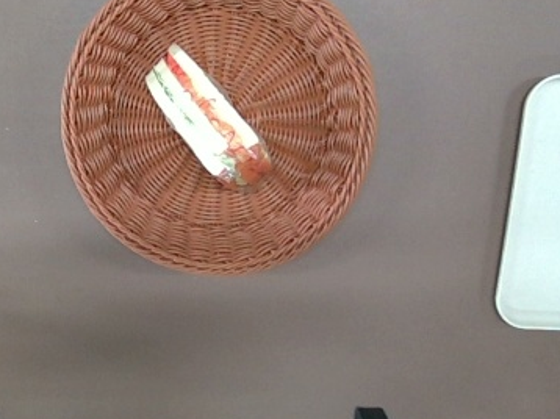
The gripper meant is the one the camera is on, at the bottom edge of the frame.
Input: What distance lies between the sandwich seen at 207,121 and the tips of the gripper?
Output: Approximately 37.8 cm
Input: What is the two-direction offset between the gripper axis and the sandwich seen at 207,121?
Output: Left: 0.1 cm, up: 7.8 cm
